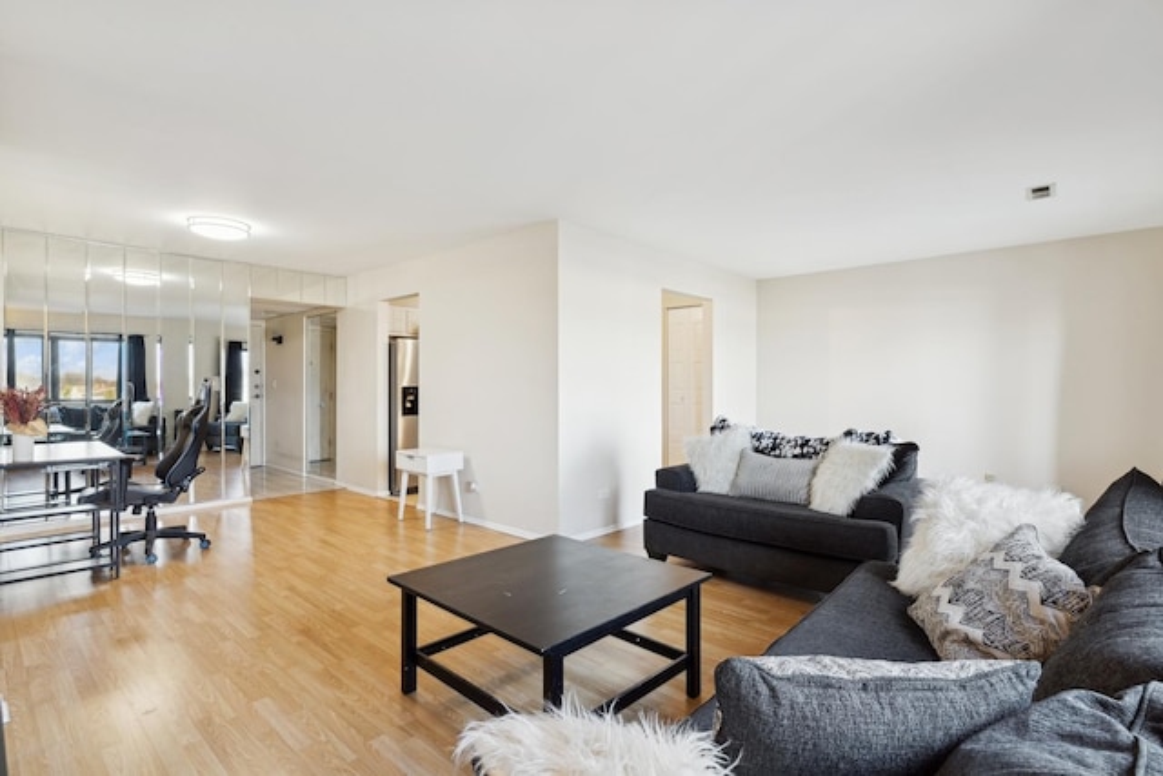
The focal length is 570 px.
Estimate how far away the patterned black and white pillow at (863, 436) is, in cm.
357.2
